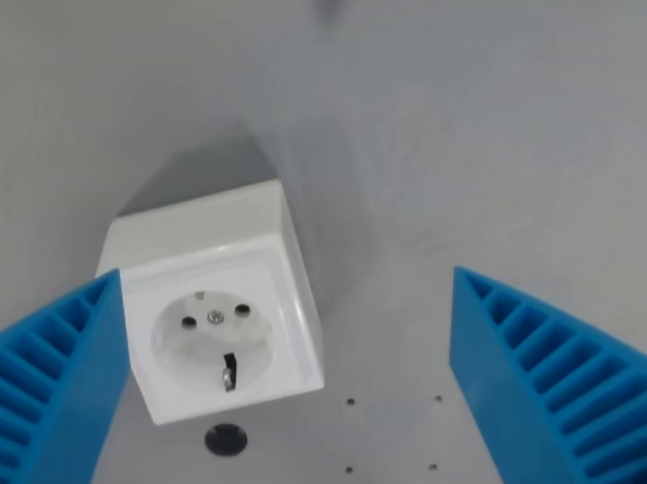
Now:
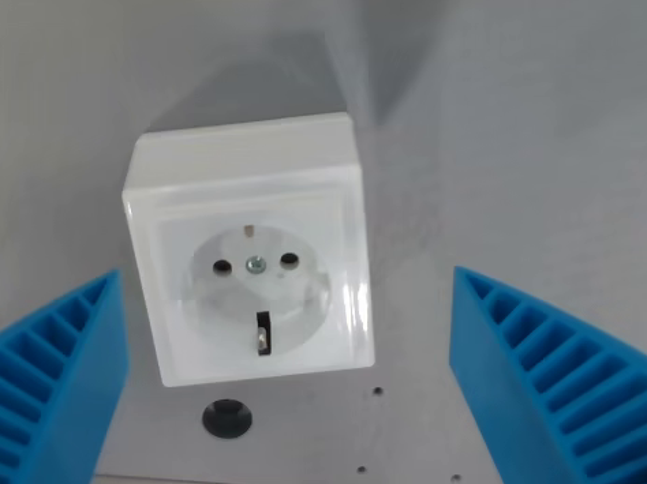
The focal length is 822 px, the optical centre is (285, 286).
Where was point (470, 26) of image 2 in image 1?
[368, 96]
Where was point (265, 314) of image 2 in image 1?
[231, 355]
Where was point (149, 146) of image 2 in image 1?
[119, 229]
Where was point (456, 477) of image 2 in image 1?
[433, 466]
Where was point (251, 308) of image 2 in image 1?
[219, 352]
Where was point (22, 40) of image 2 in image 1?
[6, 158]
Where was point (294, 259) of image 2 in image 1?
[246, 309]
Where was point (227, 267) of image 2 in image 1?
[192, 322]
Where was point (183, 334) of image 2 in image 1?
[162, 382]
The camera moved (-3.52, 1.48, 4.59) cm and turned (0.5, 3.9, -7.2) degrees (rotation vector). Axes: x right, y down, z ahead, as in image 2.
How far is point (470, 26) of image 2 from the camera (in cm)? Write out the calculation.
Match in image 1: (368, 96)
Lens distortion: small
With the camera's turn undone = (368, 96) rotated by (-0.5, -3.9, 7.2) degrees = (334, 113)
Shift in x = 334 − 470 = -136 px
Pixels from centre = 334 − 285 = 49 px
Depth = (focal length × move right − pixels from centre × move ahead) / shift = (822 × (-3.52) − 49 × 4.59) / (-136) = (-2893.44 − 224.91) / (-136) = -3118.35 / (-136) = 22.9 cm
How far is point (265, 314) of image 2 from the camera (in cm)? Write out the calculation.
Match in image 1: (231, 355)
Lens distortion: small
With the camera's turn undone = (231, 355) rotated by (-0.5, -3.9, 7.2) degrees = (166, 352)
Shift in x = 166 − 265 = -99 px
Pixels from centre = 166 − 285 = -119 px
Depth = (focal length × move right − pixels from centre × move ahead) / shift = (822 × (-3.52) − (-119) × 4.59) / (-99) = (-2893.44 − (-546.21)) / (-99) = -2347.23 / (-99) = 23.7 cm
